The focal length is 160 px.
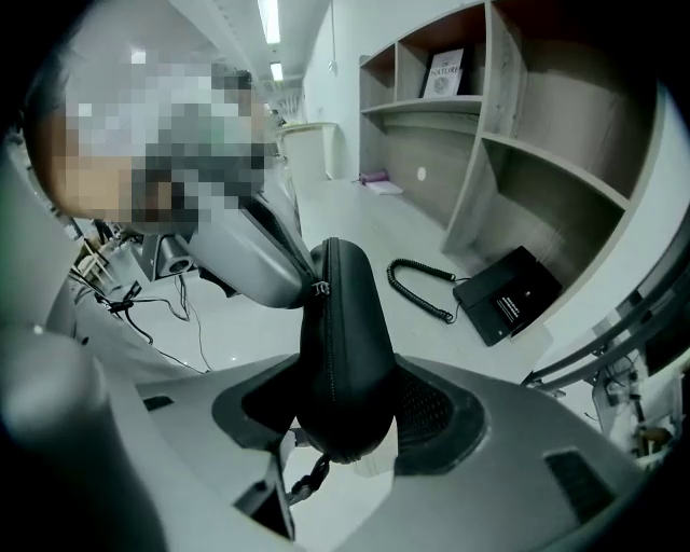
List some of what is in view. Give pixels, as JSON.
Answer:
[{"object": "black glasses case", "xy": [343, 334]}]

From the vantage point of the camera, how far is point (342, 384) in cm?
7.9

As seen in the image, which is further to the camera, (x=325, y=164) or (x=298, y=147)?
(x=325, y=164)

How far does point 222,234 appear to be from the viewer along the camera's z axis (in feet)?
0.201

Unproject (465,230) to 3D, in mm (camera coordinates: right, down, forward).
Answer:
(292, -114, 341)

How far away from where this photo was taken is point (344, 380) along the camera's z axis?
0.081 meters

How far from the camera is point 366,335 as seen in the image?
0.097 meters

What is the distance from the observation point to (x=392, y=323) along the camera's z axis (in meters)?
0.257

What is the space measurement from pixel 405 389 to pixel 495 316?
248 millimetres

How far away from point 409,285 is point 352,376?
0.865ft

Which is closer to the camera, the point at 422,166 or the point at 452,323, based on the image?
the point at 452,323

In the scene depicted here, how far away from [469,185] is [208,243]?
0.396m

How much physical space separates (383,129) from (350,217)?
1.756ft

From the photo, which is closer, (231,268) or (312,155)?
(231,268)

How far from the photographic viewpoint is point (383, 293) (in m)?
0.300

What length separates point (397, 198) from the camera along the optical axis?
62.6 centimetres

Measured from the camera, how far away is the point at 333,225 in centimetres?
47.6

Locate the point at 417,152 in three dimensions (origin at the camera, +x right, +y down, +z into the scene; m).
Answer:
(0.268, -0.462, 0.494)
